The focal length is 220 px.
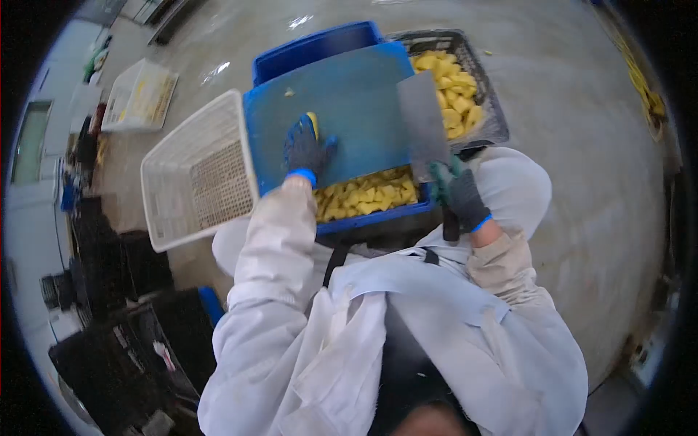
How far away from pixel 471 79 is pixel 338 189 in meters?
0.563

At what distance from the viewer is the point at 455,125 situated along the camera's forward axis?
0.608 m

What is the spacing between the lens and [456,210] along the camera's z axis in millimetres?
338

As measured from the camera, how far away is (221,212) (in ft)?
2.901

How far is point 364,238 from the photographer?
20.74 inches

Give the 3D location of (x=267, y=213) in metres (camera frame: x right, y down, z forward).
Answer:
(-0.123, -0.015, 0.324)

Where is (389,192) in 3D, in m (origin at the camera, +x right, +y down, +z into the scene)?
(0.102, -0.076, 0.549)

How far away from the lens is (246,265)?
0.913 ft

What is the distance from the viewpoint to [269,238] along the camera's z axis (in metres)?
0.299

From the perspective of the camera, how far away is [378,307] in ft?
0.682

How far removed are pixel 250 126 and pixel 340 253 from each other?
16.33 inches

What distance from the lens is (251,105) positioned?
517 millimetres

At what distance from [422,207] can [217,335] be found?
0.496 m

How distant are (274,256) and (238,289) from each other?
70 millimetres

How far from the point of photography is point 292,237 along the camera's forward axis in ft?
1.041

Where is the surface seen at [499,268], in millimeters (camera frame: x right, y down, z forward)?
(232, 71, 283)

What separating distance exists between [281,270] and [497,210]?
1.148 ft
